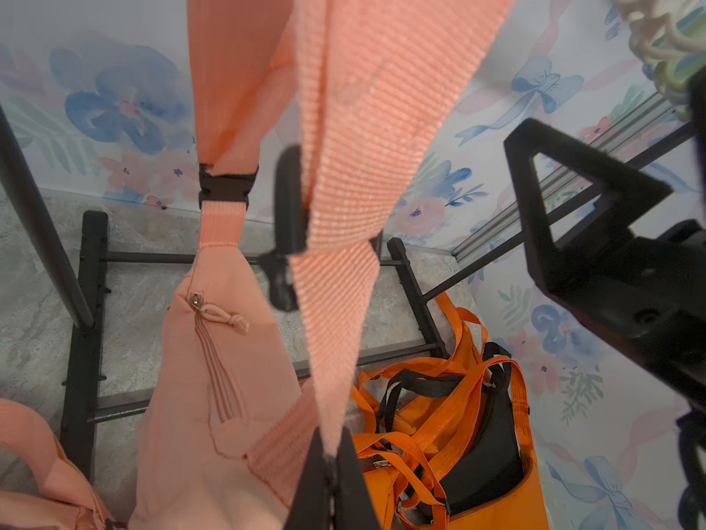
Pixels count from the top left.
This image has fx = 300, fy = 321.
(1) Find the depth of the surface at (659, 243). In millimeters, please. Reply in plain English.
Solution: Approximately 148 mm.
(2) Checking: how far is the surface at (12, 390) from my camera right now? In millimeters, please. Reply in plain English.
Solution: 271 mm from the camera.
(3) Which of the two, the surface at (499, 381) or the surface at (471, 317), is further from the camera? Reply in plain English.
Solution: Looks like the surface at (471, 317).
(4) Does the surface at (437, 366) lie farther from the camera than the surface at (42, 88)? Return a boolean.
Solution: True
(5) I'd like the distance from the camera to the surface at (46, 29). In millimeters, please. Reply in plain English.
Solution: Estimated at 270 mm.
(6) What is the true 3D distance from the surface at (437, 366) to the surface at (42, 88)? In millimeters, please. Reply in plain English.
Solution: My estimate is 669 mm.
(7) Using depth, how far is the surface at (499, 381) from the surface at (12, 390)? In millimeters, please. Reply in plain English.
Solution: About 687 mm.
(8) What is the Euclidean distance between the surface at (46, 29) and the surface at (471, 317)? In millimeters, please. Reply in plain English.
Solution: That's roughly 748 mm.
